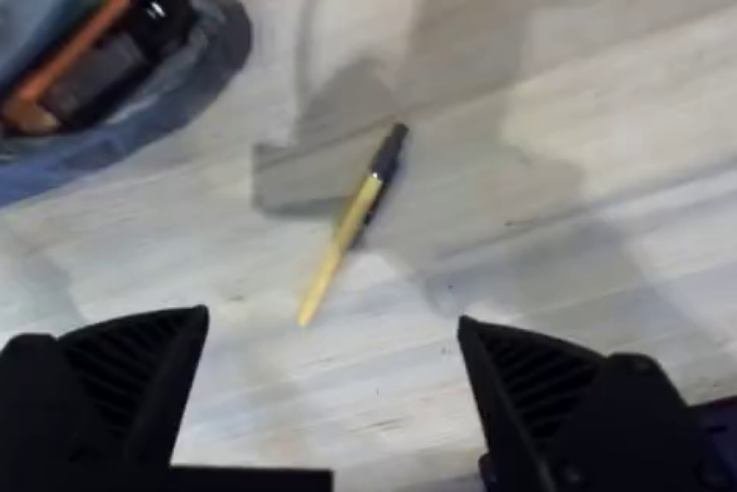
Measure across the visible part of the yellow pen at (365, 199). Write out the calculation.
Actual size: about 14.7 cm
Opposite edges: (300, 325), (404, 125)
Apparent size = sqrt((404 - 300)^2 + (325 - 125)^2) = 225 px
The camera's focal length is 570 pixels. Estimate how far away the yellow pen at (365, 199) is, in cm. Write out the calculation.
Distance = focal length * actual size / apparent size = 570 * 14.7 / 225 = 37.2 cm
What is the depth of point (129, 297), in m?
0.392
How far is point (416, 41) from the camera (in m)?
0.314
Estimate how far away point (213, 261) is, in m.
0.376
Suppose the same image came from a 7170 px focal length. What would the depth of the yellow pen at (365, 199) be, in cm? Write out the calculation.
Distance = focal length * actual size / apparent size = 7170 * 14.7 / 225 = 468.4 cm
